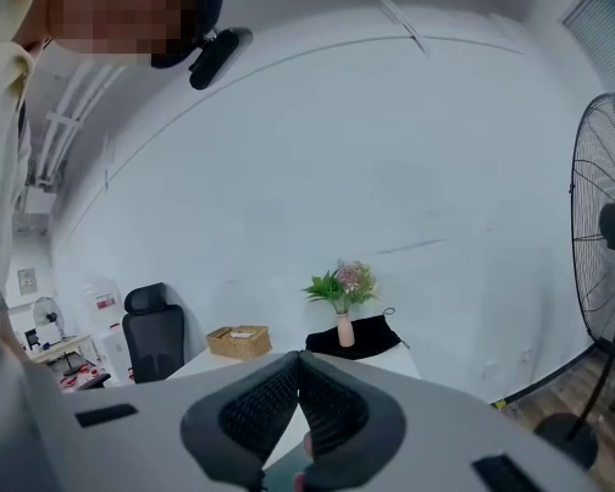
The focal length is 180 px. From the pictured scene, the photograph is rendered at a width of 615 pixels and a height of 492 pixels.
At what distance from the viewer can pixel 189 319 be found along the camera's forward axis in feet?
2.971

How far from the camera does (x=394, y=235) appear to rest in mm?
683

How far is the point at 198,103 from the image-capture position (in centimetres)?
85.0

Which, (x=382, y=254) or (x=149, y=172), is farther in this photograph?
(x=149, y=172)

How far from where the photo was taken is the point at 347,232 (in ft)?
2.367

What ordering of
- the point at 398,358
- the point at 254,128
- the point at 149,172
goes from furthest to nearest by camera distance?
the point at 149,172, the point at 254,128, the point at 398,358

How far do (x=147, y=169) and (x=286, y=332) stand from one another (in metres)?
1.336

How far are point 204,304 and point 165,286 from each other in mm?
321

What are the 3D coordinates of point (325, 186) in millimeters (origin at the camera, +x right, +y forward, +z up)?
(72, 732, 242)

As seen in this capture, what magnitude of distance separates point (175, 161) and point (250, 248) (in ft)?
2.372

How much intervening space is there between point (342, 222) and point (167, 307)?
3.418ft

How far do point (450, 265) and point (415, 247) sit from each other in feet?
0.563

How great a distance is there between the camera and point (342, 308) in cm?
63.1

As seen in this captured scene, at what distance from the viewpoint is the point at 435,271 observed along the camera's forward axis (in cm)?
65.0

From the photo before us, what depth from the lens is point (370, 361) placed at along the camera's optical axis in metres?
0.491

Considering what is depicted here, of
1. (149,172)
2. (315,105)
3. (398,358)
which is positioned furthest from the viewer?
(149,172)

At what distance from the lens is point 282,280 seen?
782 millimetres

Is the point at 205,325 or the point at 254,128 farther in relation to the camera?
the point at 205,325

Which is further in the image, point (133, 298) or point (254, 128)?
point (133, 298)

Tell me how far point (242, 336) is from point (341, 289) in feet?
1.412

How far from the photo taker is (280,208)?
2.536 feet

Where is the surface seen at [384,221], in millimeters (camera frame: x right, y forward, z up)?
(301, 690, 97)

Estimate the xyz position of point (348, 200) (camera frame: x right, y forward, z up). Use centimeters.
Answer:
(16.1, 71.6, 17.9)
